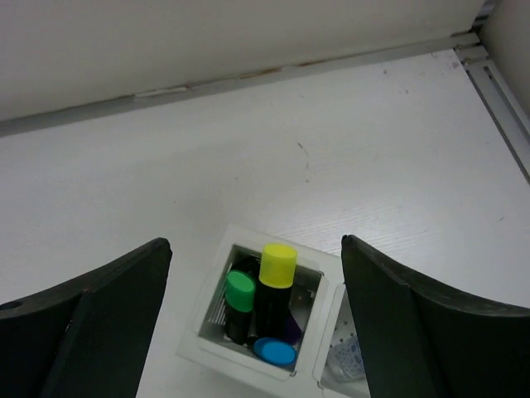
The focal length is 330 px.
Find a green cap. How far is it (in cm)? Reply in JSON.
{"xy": [240, 292], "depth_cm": 24.7}
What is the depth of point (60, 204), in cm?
43.3
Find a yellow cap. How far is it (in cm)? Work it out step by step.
Position in the image: (278, 264)
Edges: (275, 288), (280, 244)
Size in pixels = sqrt((280 - 275)^2 + (288 - 244)^2) = 44 px
True size ≈ 3.3 cm
Distance = focal length * true size / size in pixels = 330 * 3.3 / 44 = 24.8 cm
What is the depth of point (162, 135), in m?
0.464
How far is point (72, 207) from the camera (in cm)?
42.9
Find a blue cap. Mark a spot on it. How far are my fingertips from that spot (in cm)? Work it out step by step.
Where the fingertips would meet: pixel (255, 243), depth ≈ 14.9 cm
Blue cap: pixel (274, 351), depth ≈ 22.4 cm
Ahead = object depth - fingertip depth = 22.4 - 14.9 = 7.5 cm
Right of the fingertips ≈ 1.1 cm
Down from the fingertips ≈ 8.4 cm
Distance = sqrt(ahead^2 + right^2 + down^2) = sqrt(7.5^2 + 1.1^2 + 8.4^2) = 11.3 cm
